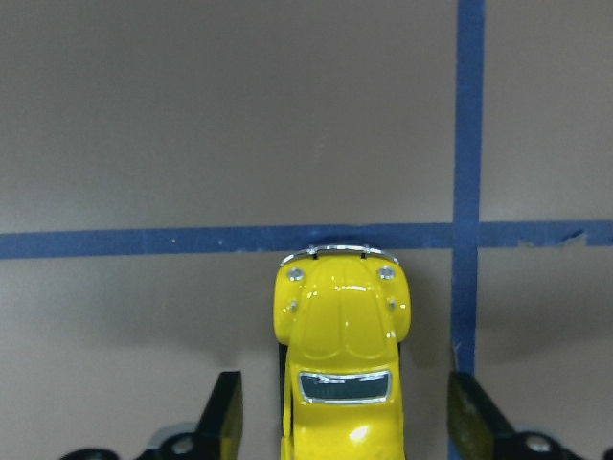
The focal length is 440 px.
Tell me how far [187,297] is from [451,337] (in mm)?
104

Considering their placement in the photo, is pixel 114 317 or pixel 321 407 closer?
pixel 321 407

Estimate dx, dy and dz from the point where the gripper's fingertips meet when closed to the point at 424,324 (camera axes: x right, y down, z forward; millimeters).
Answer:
(33, -21, 14)

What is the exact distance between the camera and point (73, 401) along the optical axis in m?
0.176

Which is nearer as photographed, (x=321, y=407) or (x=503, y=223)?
(x=321, y=407)

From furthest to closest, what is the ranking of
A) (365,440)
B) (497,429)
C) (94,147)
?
(94,147), (365,440), (497,429)

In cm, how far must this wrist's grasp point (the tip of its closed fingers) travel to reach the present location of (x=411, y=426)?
4.1

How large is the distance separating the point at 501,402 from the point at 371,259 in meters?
0.083

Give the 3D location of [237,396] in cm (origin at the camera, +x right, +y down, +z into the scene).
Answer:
(-2.3, 5.2, 13.9)

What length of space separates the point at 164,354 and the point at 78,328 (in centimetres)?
3.5

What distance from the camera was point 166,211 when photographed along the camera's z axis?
16.6 centimetres

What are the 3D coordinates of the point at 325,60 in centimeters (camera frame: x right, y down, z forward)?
(0.6, -6.1, 16.0)

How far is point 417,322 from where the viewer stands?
17.4 cm

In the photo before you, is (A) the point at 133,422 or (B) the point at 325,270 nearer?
(B) the point at 325,270

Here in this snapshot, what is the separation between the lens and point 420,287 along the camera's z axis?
0.564 feet

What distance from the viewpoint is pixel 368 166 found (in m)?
0.165

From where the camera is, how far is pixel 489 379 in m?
0.177

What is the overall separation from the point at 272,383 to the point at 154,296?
58mm

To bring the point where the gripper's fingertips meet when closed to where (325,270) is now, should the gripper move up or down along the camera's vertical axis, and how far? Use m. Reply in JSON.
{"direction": "up", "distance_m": 0.044}

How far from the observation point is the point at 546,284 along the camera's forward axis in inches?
6.77

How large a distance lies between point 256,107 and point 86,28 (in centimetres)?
6.6

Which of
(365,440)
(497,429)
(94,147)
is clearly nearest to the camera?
(497,429)

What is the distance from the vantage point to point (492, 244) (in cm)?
17.0

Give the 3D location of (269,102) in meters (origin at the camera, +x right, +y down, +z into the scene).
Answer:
(-0.014, -0.047, 0.161)

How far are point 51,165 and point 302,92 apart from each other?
0.316 feet

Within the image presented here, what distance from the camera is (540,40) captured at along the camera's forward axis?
159mm

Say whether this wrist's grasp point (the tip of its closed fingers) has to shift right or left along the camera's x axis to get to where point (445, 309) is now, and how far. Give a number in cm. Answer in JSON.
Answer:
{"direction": "right", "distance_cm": 4.1}
